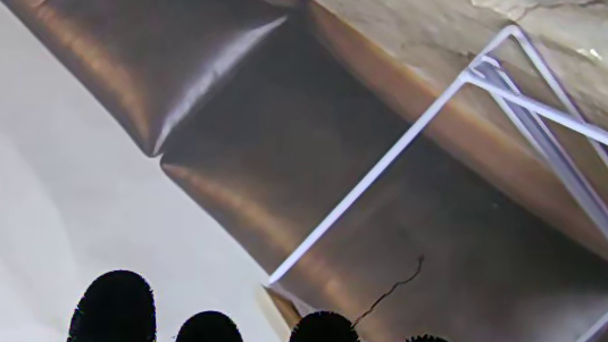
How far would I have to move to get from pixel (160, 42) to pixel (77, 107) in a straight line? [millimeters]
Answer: 114 mm or so.
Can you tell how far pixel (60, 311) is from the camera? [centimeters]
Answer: I'd estimate 58.3 cm.
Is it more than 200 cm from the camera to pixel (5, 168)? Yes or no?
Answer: no
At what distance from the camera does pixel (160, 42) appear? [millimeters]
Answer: About 651 mm.
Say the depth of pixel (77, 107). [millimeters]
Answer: Roughly 650 mm.
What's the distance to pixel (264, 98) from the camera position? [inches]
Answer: The depth is 23.8 in.
